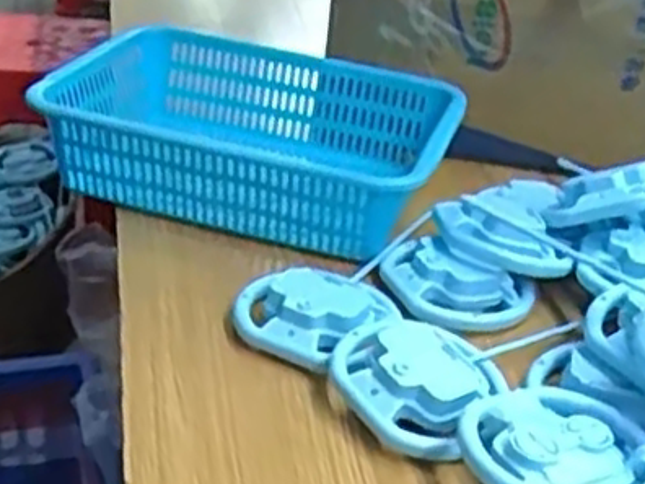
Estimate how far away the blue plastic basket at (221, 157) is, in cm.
78.9
